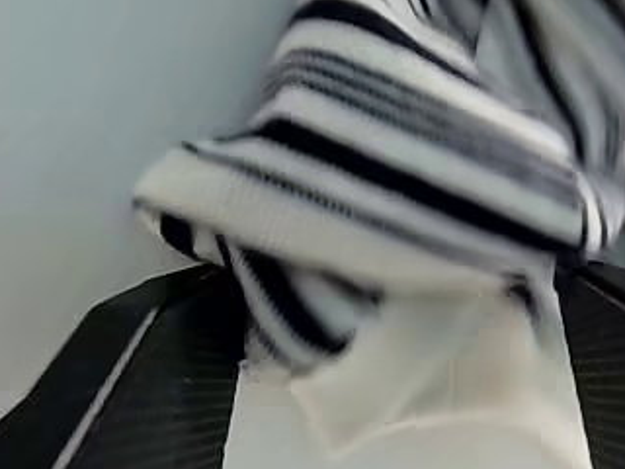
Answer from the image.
[request] I'd like the distance from the camera to the point at 200,204. (Unit: centimetres) Digits only.
[reply] 8.9
[request] Compute the depth of the point at 497,284 in camera coordinates. (Unit: centimetres) Digits only.
[reply] 9.0
[request] How far back from the lens is the point at 143,389? (Unit: centimetres) Digits only.
[reply] 7.1
[request] How far into the scene is the point at 352,8, counting from the camera? (Unit: centimetres) Digits only.
[reply] 9.2
[request] Tell me the distance from the camera to the point at 418,339. (Unit: centimetres) Digits only.
[reply] 9.1
[request] Camera distance of the point at 329,247? (Unit: centimetres) Digits only.
[reply] 8.9
